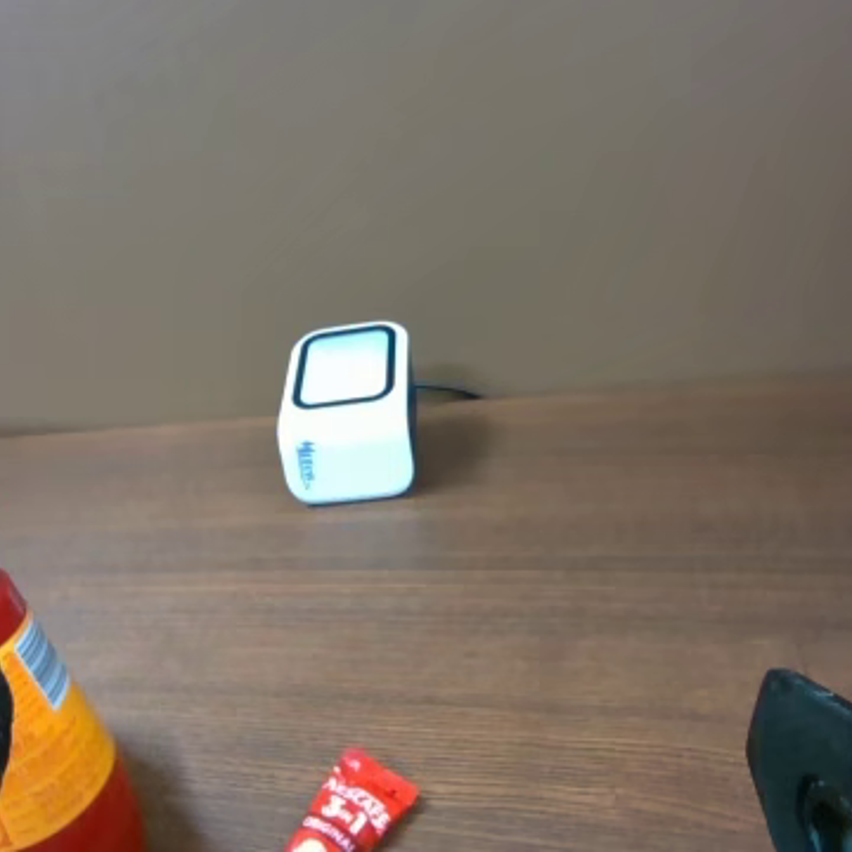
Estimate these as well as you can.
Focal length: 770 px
Counting the scanner and the sauce bottle at pixel (60, 753), how many lie further right in the image than the sauce bottle at pixel (60, 753): none or one?
one
To tow the sauce bottle at pixel (60, 753) further from the centre of the photo, which side of it should the rope be tied to, left or right?
left
If a fog effect that thickens with distance were added to this image, which of the sauce bottle at pixel (60, 753) or the scanner would look more washed out?
the scanner
With a depth crop keeping only points closer than some threshold, which of the scanner or the sauce bottle at pixel (60, 753) could be kept while the other is removed?
the sauce bottle
